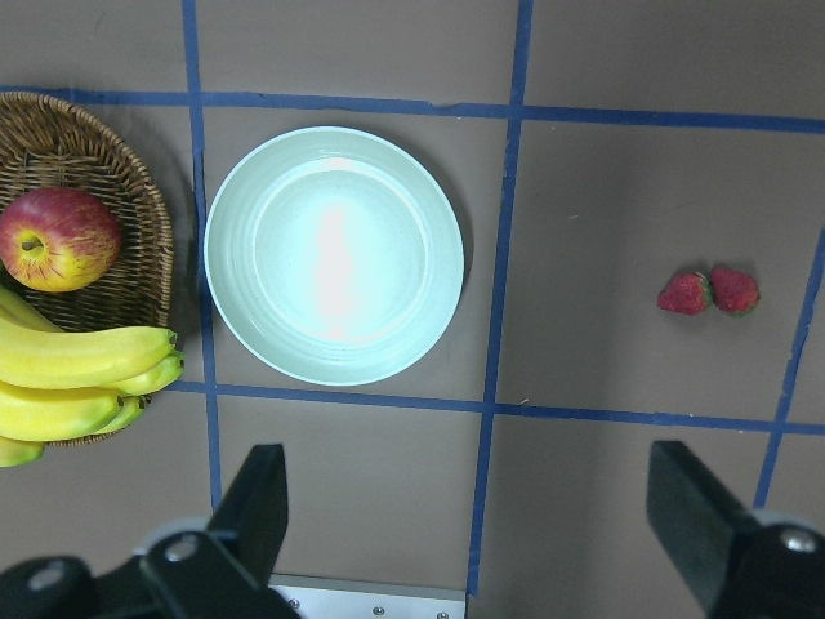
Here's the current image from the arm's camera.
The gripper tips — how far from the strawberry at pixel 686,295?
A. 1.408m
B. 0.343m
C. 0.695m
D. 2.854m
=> B.
